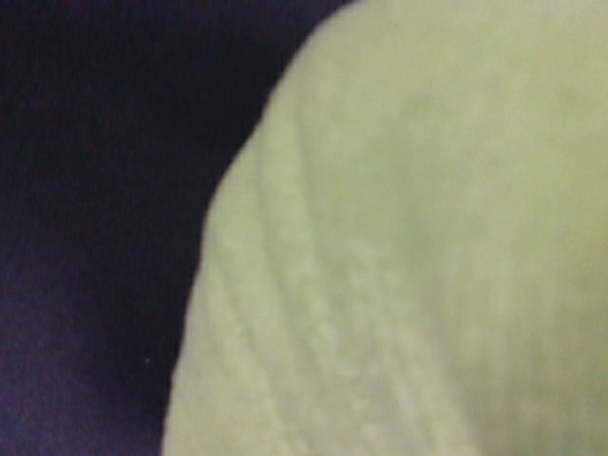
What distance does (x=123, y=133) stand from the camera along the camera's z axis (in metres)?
0.154

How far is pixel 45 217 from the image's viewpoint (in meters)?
0.155

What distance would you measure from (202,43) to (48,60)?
4.1 cm

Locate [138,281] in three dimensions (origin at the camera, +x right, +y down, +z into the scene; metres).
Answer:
(-0.045, 0.014, 0.155)

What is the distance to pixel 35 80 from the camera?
0.154 meters

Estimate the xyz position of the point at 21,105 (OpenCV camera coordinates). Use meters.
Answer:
(-0.075, -0.033, 0.155)

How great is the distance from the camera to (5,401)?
6.15 inches

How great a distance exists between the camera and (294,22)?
6.01 inches

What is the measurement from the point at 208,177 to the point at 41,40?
0.186ft

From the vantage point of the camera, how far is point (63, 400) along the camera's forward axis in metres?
0.156

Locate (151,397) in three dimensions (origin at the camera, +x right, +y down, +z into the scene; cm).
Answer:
(-4.1, 4.5, 15.5)

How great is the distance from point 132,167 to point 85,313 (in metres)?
0.041

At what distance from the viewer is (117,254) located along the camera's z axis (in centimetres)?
15.5

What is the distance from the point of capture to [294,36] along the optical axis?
153 mm

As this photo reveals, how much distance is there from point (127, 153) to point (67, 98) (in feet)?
0.070

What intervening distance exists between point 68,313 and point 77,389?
2.0 cm

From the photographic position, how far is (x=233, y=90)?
0.154 meters
